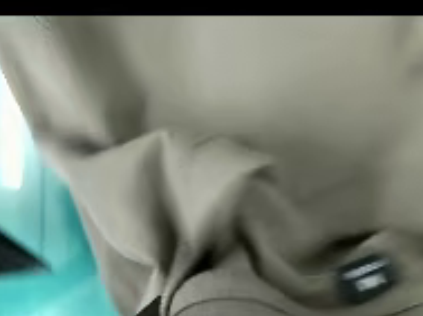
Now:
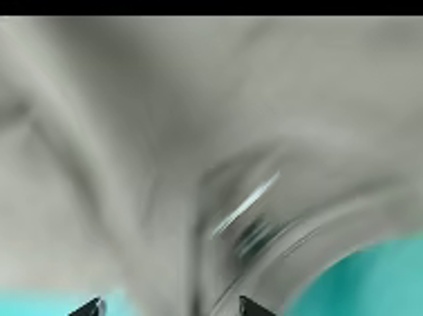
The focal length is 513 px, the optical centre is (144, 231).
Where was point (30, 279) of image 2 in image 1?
out of view
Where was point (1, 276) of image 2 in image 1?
out of view
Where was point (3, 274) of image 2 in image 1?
out of view
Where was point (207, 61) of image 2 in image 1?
out of view
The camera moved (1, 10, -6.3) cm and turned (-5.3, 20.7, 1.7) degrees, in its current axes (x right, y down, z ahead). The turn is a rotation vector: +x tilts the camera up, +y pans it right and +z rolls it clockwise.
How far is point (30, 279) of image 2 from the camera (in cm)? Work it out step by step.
Match in image 1: out of view, so can't triangulate
Depth ~ 35.6 cm
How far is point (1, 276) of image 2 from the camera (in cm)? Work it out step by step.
Match in image 1: out of view, so can't triangulate
Depth ~ 36.2 cm
